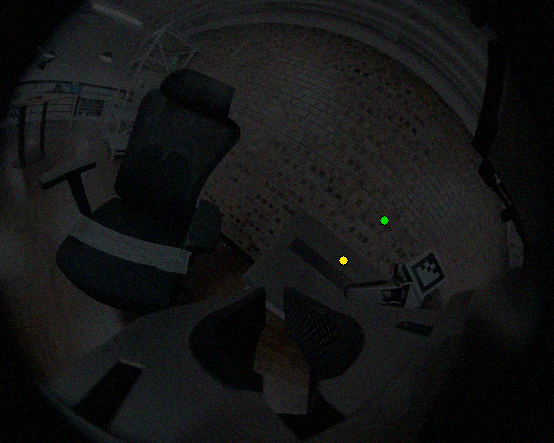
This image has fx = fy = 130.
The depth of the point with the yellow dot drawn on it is 56.6 centimetres.
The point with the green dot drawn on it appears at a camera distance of 74.8 centimetres.
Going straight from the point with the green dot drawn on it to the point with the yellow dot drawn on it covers 50.2 centimetres.
